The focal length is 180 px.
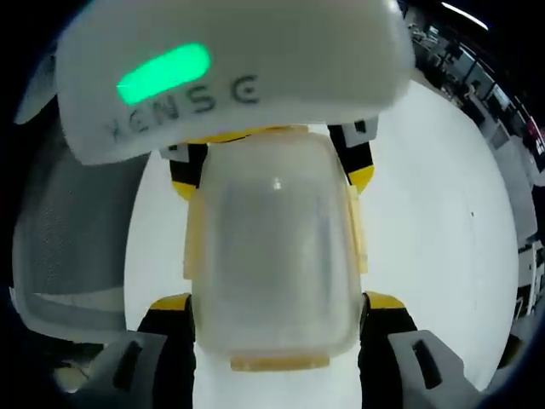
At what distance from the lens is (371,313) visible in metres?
0.071

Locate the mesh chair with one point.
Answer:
[76,221]

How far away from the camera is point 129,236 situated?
0.176 m

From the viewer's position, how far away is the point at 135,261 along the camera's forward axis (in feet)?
0.545

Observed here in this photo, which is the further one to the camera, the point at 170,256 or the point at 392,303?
the point at 170,256

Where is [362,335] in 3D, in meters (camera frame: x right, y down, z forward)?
(0.046, 0.065, 0.069)

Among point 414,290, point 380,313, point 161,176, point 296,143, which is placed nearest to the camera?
point 380,313

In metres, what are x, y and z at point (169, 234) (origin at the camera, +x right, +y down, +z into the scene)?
(-0.119, 0.028, 0.179)

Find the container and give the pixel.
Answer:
(272, 256)

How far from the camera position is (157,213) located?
187 millimetres

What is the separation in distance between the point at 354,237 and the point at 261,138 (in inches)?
3.36

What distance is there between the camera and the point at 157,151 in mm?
220

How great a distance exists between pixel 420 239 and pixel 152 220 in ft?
1.118

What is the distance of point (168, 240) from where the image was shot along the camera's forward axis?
0.176 m

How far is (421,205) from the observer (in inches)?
7.68

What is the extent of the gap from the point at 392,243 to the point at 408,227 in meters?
0.036

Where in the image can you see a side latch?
(358,231)

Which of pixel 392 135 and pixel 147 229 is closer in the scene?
pixel 147 229

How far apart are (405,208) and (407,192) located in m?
0.027

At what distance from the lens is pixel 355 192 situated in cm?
10.8
